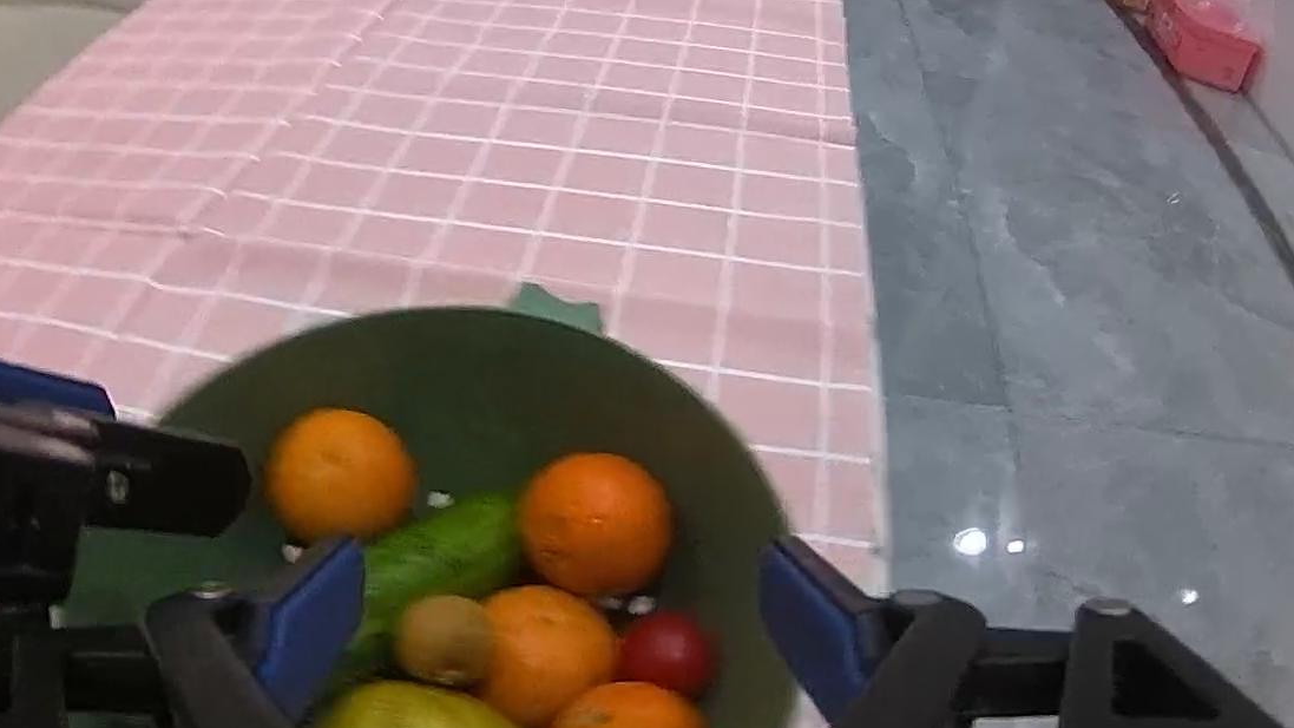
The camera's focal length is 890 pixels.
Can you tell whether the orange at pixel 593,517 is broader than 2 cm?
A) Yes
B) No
A)

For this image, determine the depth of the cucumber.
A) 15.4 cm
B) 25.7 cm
B)

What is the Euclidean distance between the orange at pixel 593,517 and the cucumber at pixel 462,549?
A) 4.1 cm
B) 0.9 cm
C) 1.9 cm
A)

